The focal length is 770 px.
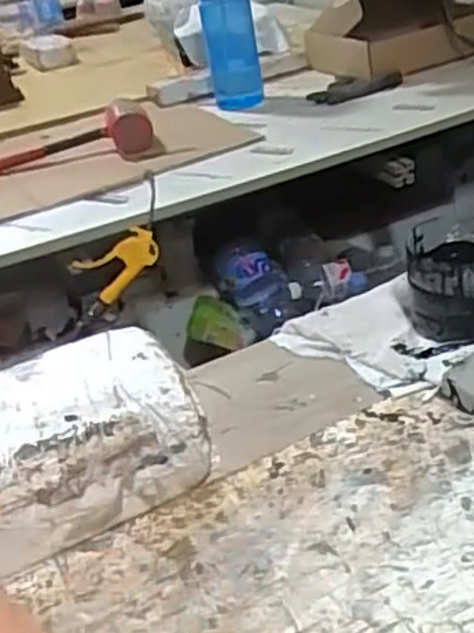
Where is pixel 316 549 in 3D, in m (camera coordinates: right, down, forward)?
(0.055, 0.162, 0.525)

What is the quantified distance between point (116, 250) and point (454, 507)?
824 mm

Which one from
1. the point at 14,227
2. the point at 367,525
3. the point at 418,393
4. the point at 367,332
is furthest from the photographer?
the point at 14,227

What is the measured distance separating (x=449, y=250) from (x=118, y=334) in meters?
0.346

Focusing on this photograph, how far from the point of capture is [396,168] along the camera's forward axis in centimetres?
141.3

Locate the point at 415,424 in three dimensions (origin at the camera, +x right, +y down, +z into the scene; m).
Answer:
(0.147, 0.090, 0.621)

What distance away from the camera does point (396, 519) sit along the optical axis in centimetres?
53.6

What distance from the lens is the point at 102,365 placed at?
587 mm

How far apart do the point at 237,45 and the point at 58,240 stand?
2.385ft

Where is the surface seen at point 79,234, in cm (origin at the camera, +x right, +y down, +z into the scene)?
(-24.8, -13.0, 124.0)

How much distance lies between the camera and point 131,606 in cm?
51.3

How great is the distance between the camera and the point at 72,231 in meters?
1.287

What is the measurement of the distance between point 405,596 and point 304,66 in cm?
155.9

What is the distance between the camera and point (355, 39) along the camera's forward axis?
1.701 m

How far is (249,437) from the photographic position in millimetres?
656

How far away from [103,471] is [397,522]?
211 mm

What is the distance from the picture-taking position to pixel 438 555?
50.3 centimetres

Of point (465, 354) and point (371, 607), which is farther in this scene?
point (465, 354)

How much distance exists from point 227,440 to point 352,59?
132.9 cm

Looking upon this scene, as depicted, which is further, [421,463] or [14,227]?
[14,227]

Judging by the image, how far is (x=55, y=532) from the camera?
1.809ft

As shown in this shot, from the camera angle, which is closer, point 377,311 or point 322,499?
point 322,499

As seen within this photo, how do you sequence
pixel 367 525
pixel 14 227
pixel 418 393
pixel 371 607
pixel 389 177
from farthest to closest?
1. pixel 389 177
2. pixel 14 227
3. pixel 418 393
4. pixel 367 525
5. pixel 371 607
